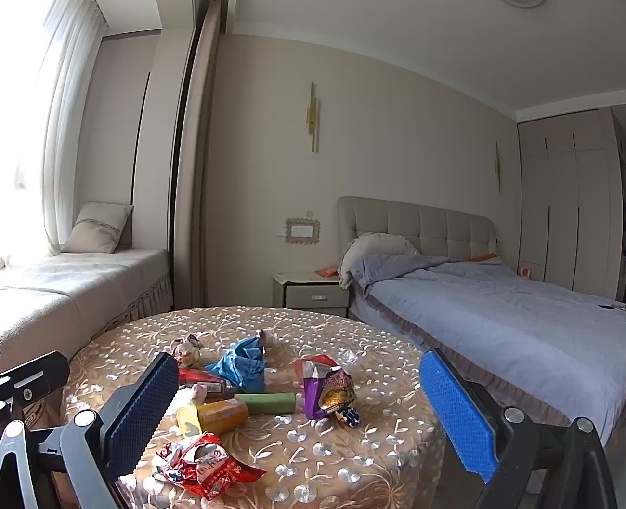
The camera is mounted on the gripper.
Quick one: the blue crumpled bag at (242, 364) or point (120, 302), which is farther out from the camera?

Point (120, 302) is more distant.

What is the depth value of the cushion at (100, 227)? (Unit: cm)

That's 137.2 centimetres.

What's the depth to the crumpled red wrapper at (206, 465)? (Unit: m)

Somewhere near 0.202 metres.

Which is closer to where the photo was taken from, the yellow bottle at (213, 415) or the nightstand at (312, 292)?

Going with the yellow bottle.

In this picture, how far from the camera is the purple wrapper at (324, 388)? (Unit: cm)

About 36.0 centimetres from the camera.

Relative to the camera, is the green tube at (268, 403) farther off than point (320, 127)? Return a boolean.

false

